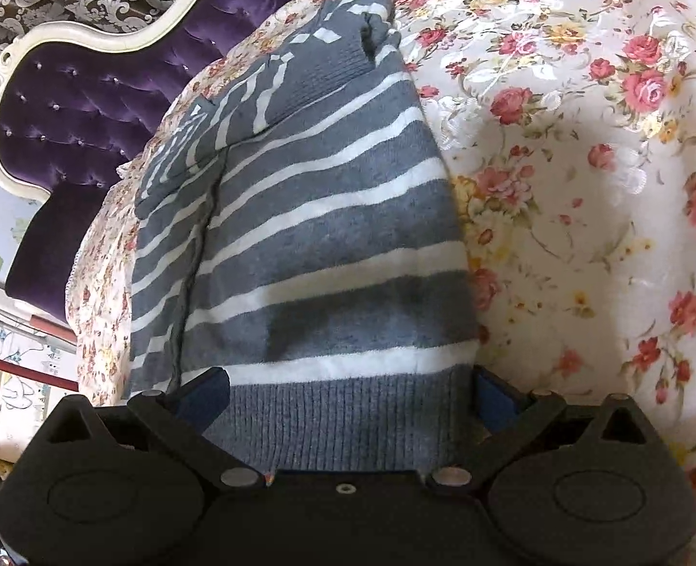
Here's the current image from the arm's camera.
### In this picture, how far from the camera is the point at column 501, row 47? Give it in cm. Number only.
15.9

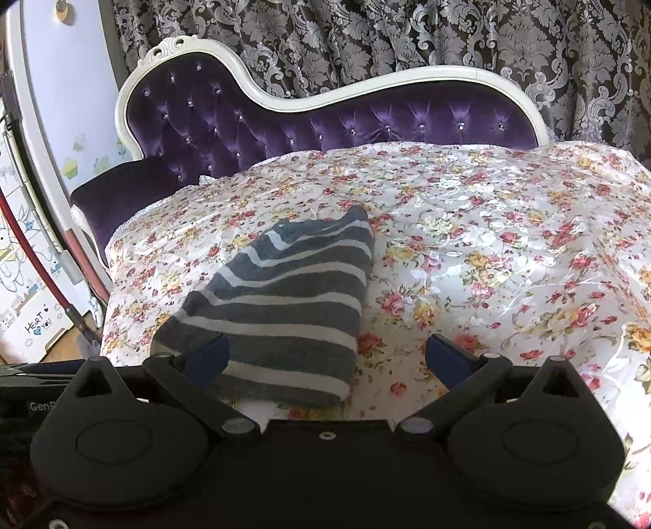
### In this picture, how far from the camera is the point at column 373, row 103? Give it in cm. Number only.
66.7

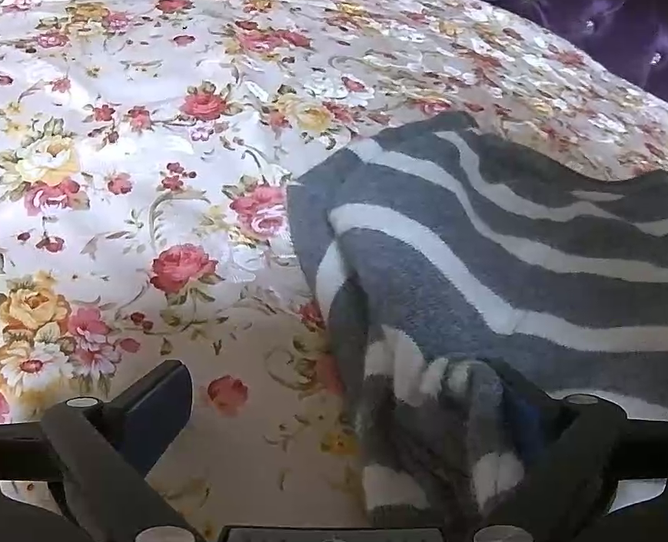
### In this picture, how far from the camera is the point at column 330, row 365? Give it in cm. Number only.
17.5

